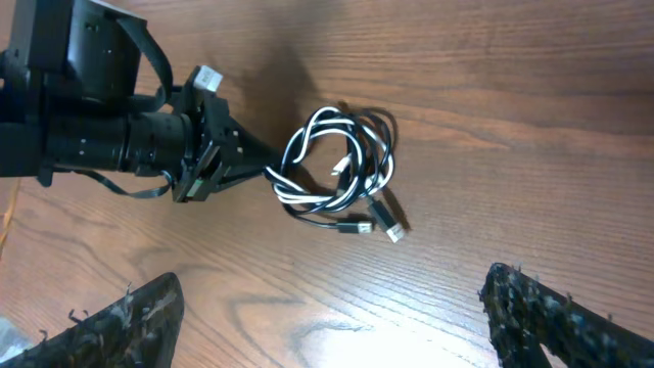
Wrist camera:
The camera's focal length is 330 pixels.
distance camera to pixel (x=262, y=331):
0.368 metres
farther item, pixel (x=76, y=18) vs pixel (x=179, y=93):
Pixel (x=179, y=93)
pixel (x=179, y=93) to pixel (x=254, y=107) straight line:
0.132 metres
